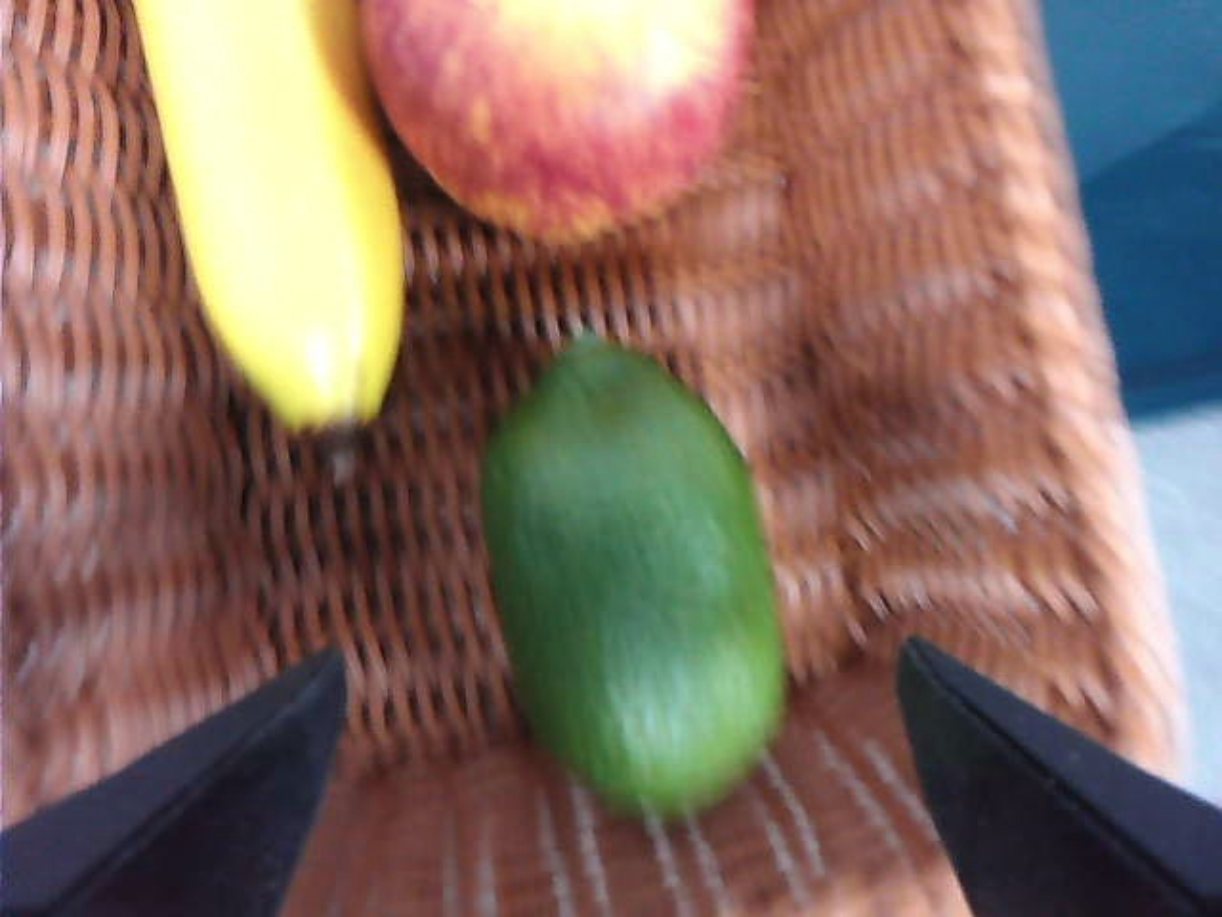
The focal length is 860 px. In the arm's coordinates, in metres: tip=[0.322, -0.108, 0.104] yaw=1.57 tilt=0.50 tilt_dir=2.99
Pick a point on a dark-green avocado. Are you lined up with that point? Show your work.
Dark-green avocado: at (631, 575)
Spot straight below the gripper: (622, 656)
Gap right in the image ≈ 0.001 m
Gap up in the image ≈ 0.013 m
Image right, in the arm's axes = (cos(yaw), sin(yaw)) = (cos(1.57), sin(1.57)) = (0.001, 1.000)
Image up, in the arm's axes = (-sin(yaw), cos(yaw)) = (-1.000, 0.001)
Move = gap right × image right + gap up × image up = 0.001 × (0.001, 1.000) + 0.013 × (-1.000, 0.001) = (-0.013, 0.001) m
Target = tip + move = (0.322, -0.108) + (-0.013, 0.001) = (0.309, -0.107) m
Length of the move = √((-0.013)² + 0.001²) = 0.013 m
Lined up (within 0.02 m)? 0.013 < 0.02, so yes
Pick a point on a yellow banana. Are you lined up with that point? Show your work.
Yellow banana: at (270, 191)
Spot straight below the gripper: (622, 656)
Gap right in the image ≈ -0.061 m
Gap up in the image ≈ 0.080 m
Image right, in the arm's axes = (cos(yaw), sin(yaw)) = (cos(1.57), sin(1.57)) = (0.001, 1.000)
Image up, in the arm's axes = (-sin(yaw), cos(yaw)) = (-1.000, 0.001)
Move = gap right × image right + gap up × image up = -0.061 × (0.001, 1.000) + 0.080 × (-1.000, 0.001) = (-0.080, -0.061) m
Target = tip + move = (0.322, -0.108) + (-0.080, -0.061) = (0.242, -0.169) m
Length of the move = √((-0.080)² + (-0.061)²) = 0.101 m
Lined up (within 0.02 m)? 0.101 ≥ 0.02, so no
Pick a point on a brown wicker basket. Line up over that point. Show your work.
Brown wicker basket: at (917, 383)
Spot straight below the gripper: (622, 656)
Gap right in the image ≈ 0.062 m
Gap up in the image ≈ 0.052 m
Image right, in the arm's axes = (cos(yaw), sin(yaw)) = (cos(1.57), sin(1.57)) = (0.001, 1.000)
Image up, in the arm's axes = (-sin(yaw), cos(yaw)) = (-1.000, 0.001)
Move = gap right × image right + gap up × image up = 0.062 × (0.001, 1.000) + 0.052 × (-1.000, 0.001) = (-0.052, 0.062) m
Target = tip + move = (0.322, -0.108) + (-0.052, 0.062) = (0.270, -0.046) m
Length of the move = √((-0.052)² + 0.062²) = 0.081 m
Lined up before moving (within 0.02 m)? 0.081 ≥ 0.02, so no
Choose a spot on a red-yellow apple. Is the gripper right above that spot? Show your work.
Red-yellow apple: at (556, 98)
Spot straight below the gripper: (622, 656)
Gap right in the image ≈ -0.011 m
Gap up in the image ≈ 0.089 m
Image right, in the arm's axes = (cos(yaw), sin(yaw)) = (cos(1.57), sin(1.57)) = (0.001, 1.000)
Image up, in the arm's axes = (-sin(yaw), cos(yaw)) = (-1.000, 0.001)
Move = gap right × image right + gap up × image up = -0.011 × (0.001, 1.000) + 0.089 × (-1.000, 0.001) = (-0.089, -0.011) m
Target = tip + move = (0.322, -0.108) + (-0.089, -0.011) = (0.233, -0.119) m
Length of the move = √((-0.089)² + (-0.011)²) = 0.090 m
Lined up (within 0.02 m)? 0.090 ≥ 0.02, so no
